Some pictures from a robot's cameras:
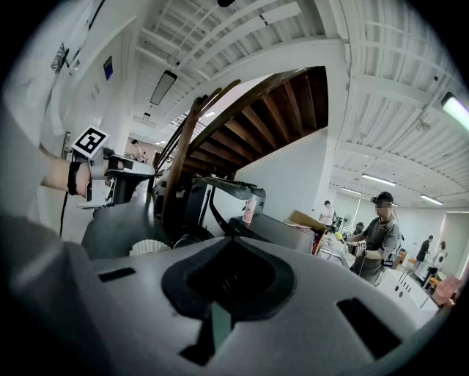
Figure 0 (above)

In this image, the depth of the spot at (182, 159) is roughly 1.71 m.
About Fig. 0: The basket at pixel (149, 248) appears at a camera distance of 0.82 m.
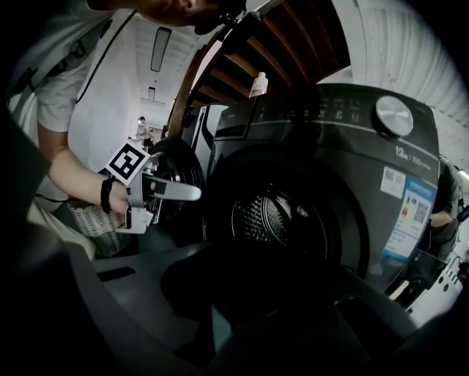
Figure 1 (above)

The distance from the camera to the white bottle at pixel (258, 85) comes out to 0.34 m.
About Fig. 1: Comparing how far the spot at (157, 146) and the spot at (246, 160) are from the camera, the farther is the spot at (157, 146).
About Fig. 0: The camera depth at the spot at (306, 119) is 1.42 m.
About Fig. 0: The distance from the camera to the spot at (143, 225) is 1.45 m.
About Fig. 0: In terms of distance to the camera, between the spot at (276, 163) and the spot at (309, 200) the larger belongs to the spot at (276, 163).
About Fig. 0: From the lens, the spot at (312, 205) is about 1.57 m away.
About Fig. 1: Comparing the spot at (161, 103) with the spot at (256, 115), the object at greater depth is the spot at (161, 103).
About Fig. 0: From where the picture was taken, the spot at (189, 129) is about 1.65 m away.
